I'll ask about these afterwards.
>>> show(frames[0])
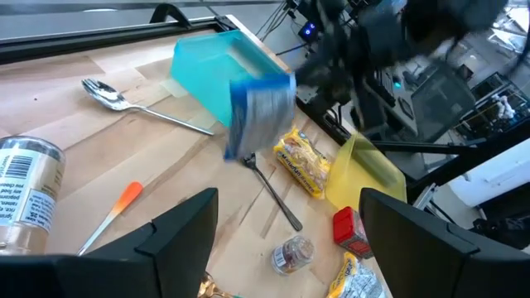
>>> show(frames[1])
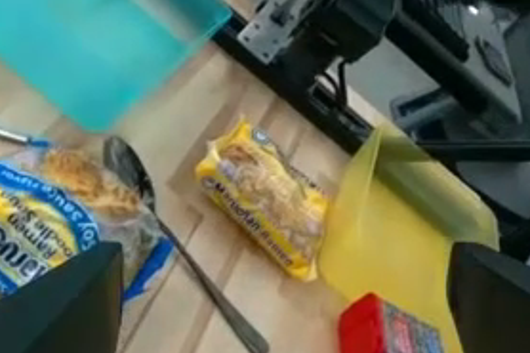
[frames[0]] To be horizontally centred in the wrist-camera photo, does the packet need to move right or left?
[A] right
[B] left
B
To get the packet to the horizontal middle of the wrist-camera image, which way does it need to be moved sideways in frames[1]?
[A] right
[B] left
A
